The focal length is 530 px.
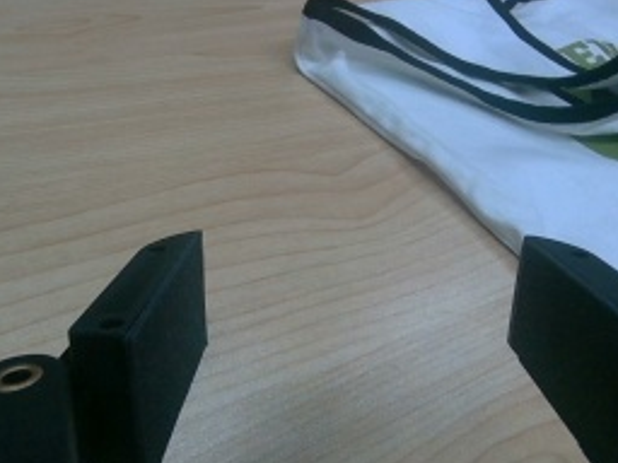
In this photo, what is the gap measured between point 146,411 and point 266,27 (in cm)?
26.2

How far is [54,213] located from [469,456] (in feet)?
0.47

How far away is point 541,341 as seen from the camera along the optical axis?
89 mm

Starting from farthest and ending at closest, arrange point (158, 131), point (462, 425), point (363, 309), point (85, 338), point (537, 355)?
point (158, 131), point (363, 309), point (462, 425), point (537, 355), point (85, 338)

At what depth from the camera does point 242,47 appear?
27.1cm

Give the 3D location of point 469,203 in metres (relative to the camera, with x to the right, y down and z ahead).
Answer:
(0.058, -0.010, 0.189)

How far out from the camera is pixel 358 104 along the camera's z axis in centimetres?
23.0

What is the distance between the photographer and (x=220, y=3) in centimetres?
31.0

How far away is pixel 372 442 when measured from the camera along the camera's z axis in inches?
4.95

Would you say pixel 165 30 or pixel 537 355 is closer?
pixel 537 355

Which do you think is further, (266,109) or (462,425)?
(266,109)

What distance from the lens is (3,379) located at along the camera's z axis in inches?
2.54

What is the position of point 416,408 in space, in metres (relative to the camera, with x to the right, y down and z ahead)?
(0.027, 0.045, 0.133)

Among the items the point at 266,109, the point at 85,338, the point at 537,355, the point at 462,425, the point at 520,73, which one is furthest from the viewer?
the point at 520,73

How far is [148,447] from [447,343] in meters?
0.10

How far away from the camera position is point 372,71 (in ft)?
0.82

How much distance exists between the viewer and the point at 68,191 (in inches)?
7.03

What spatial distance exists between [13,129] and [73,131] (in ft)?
0.07

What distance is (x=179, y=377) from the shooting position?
0.09m

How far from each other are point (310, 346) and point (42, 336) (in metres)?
0.07

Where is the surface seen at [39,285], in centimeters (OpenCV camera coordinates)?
(-7.7, 1.6, 14.9)

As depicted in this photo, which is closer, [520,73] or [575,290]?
[575,290]
